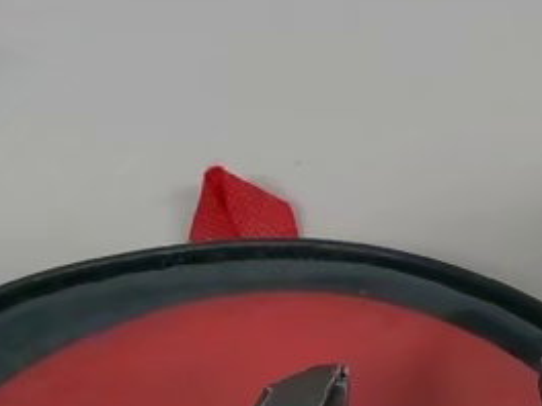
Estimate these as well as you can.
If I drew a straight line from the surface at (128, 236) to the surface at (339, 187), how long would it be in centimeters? 4.8
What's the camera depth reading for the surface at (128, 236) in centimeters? 18.4
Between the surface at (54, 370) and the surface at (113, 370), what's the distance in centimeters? 1.1
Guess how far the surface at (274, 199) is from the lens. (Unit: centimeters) 18.3
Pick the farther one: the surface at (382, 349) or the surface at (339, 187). surface at (339, 187)
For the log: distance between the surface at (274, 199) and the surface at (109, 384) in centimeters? 6.0
